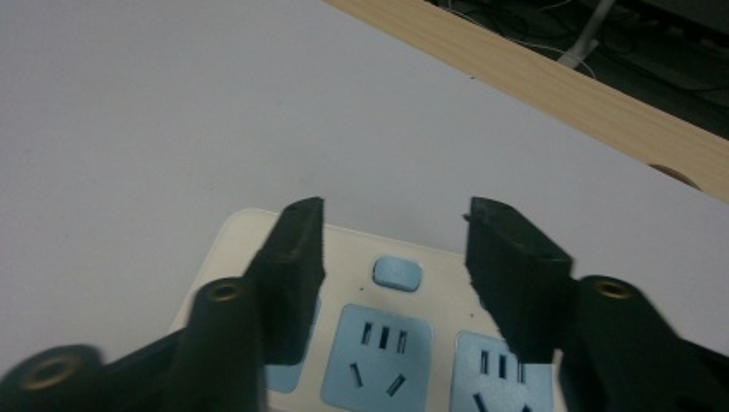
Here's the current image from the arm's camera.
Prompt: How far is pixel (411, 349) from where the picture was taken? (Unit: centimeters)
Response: 13.1 cm, roughly.

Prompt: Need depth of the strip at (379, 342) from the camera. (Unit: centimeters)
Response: The strip at (379, 342) sits about 13.2 cm away.

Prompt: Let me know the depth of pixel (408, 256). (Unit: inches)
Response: It's roughly 6.0 in from the lens.

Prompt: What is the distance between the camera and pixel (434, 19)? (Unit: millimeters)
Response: Looks like 347 mm.

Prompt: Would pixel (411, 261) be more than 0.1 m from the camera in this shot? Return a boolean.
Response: True

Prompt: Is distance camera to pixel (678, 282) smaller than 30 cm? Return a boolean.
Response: True

